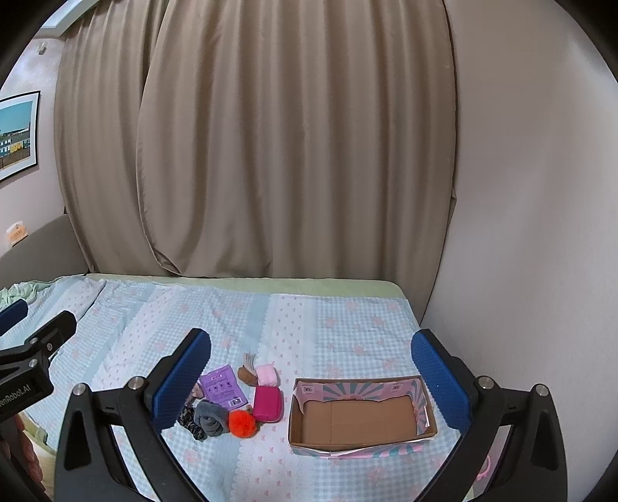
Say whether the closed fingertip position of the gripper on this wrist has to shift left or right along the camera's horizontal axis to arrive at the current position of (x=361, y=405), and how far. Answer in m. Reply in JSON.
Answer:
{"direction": "right", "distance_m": 0.133}

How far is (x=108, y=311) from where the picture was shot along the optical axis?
2.477ft

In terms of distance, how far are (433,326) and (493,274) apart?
45.2 cm

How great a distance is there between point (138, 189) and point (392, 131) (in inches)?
41.89

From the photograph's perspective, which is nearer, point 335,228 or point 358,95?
point 358,95

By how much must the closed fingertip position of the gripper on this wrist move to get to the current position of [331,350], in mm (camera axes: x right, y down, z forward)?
(68, 233, 561)

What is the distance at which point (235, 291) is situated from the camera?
938mm

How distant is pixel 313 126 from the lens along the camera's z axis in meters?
0.744

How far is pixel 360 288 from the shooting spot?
0.972 metres

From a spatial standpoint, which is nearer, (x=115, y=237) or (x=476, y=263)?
(x=476, y=263)

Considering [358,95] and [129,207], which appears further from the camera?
[129,207]

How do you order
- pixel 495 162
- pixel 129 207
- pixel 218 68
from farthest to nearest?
pixel 129 207 → pixel 218 68 → pixel 495 162

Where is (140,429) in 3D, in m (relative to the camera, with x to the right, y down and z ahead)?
(-0.050, 0.049, 0.043)

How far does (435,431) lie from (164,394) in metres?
0.530

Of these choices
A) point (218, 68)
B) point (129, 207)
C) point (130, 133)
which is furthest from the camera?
point (129, 207)

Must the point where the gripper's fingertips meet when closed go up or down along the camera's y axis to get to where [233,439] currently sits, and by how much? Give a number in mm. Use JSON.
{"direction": "down", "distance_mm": 392}

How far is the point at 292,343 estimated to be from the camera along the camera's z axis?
0.719m

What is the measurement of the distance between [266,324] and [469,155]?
936 millimetres

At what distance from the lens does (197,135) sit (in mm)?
727

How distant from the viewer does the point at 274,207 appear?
923 millimetres

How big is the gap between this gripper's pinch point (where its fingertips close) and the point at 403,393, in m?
0.544

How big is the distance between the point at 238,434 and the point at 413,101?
43.72 inches

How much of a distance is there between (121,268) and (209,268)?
0.606 meters

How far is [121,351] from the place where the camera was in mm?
598

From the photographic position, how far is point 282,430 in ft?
1.533

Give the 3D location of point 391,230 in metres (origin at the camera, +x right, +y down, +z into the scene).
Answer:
(0.355, -0.138, 0.966)

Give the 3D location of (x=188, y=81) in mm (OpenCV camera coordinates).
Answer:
(-446, -673, 596)
